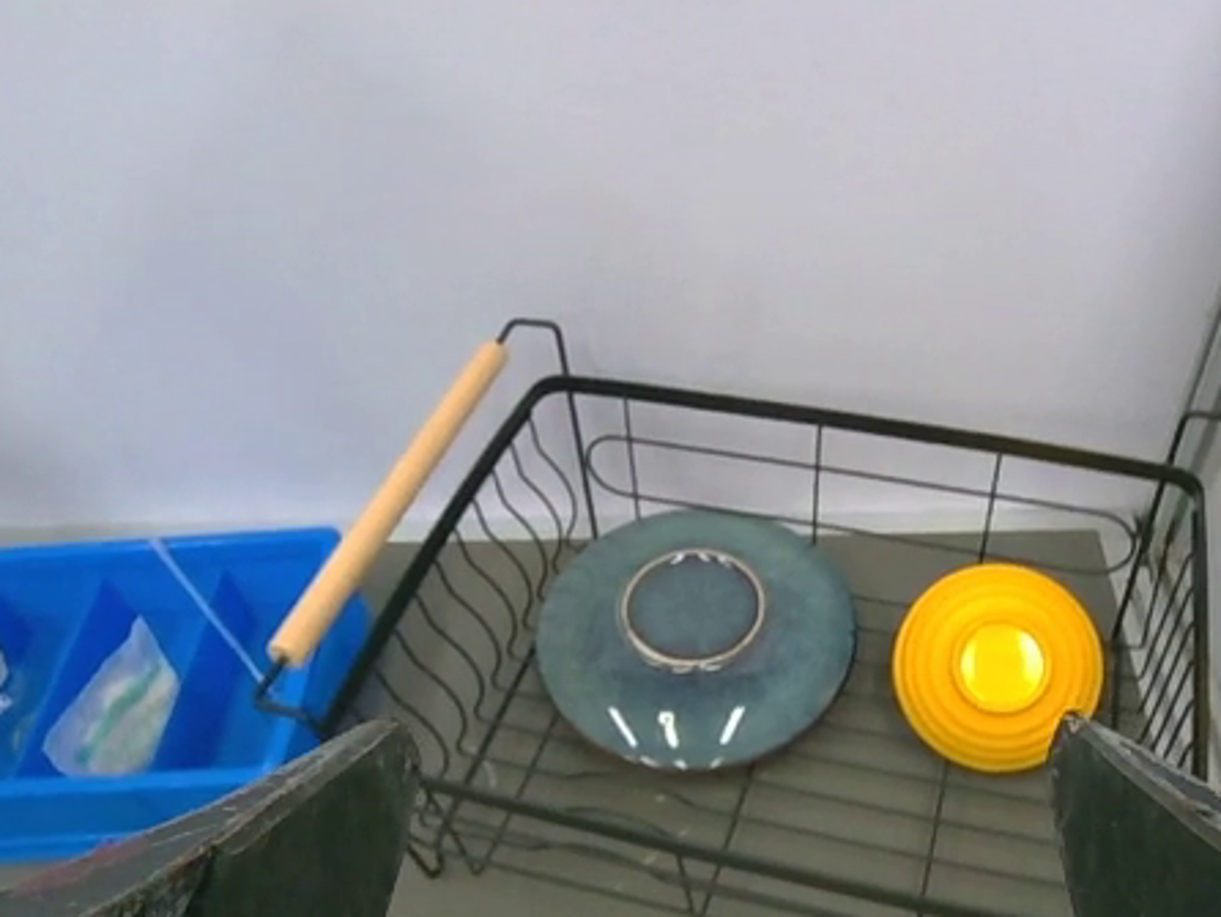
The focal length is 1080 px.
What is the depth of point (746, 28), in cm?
58.2
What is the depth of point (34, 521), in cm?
86.2
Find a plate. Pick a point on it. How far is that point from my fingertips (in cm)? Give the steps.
Where the fingertips would meet: pixel (731, 740), depth: about 14.9 cm
Plate: pixel (699, 628), depth: about 68.1 cm
Forward = object depth - fingertip depth = 68.1 - 14.9 = 53.2 cm
Right of the fingertips: about -3.3 cm
Down from the fingertips: about 0.1 cm
Straight-line distance = sqrt(forward^2 + right^2 + down^2) = sqrt(53.2^2 + (-3.3)^2 + 0.1^2) = 53.3 cm
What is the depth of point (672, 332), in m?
0.729
